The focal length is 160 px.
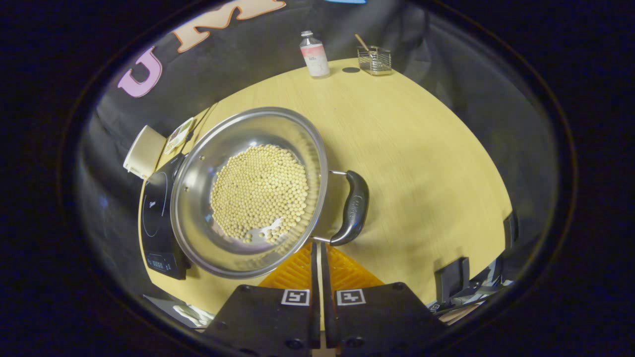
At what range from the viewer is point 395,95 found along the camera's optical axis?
27.9 cm

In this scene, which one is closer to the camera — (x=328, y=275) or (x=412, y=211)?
(x=328, y=275)

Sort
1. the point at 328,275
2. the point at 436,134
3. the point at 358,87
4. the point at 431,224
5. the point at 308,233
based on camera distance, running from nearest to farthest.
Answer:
1. the point at 328,275
2. the point at 308,233
3. the point at 431,224
4. the point at 436,134
5. the point at 358,87

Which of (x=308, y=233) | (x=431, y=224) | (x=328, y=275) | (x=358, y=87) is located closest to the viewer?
(x=328, y=275)

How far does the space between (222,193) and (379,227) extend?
268 mm

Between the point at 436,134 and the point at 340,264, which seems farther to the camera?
the point at 436,134

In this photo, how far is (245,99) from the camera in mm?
405

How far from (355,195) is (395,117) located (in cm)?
21.3

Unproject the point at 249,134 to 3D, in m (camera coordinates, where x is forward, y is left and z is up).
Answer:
(0.261, 0.125, 0.101)

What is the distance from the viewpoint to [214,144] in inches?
9.83

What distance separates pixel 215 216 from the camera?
240mm

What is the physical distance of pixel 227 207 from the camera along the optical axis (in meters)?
0.243

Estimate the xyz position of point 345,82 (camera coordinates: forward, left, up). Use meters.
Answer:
(0.333, -0.071, 0.295)

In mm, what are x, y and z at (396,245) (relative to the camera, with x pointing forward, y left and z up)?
(171, -100, -92)

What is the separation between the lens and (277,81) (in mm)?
415

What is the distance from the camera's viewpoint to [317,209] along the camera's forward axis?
0.146 metres

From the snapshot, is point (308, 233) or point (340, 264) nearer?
point (340, 264)

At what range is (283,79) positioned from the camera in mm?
416

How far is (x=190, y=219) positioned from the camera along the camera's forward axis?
0.704 ft

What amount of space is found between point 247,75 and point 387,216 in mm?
639

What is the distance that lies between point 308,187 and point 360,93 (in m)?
0.274

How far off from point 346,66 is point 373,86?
18.3cm

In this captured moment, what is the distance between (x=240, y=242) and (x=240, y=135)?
0.213 metres
